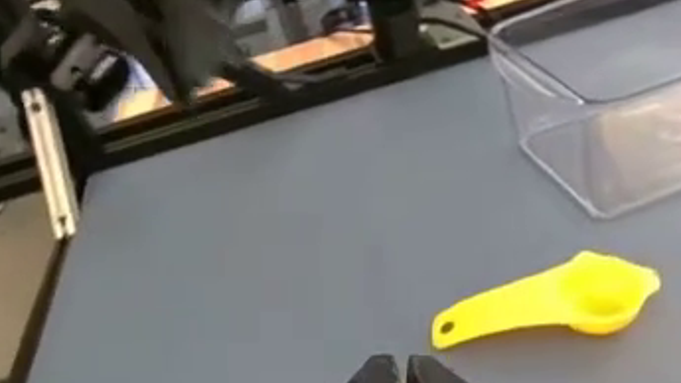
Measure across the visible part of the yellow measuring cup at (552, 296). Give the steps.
Physical size ≈ 11.6 cm
Opposite edges: (455, 305), (658, 287)
Size in pixels = √((658 - 455)² + (305 - 287)²) = 204 px
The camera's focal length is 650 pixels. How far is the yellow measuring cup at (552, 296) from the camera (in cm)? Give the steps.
Depth = focal length × physical size / size in pixels = 650 × 11.6 / 204 = 37.0 cm
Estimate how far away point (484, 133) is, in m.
0.581
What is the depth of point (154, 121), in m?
0.751
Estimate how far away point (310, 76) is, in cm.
72.4
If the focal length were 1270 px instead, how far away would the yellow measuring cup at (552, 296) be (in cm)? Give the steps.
Depth = focal length × physical size / size in pixels = 1270 × 11.6 / 204 = 72.2 cm
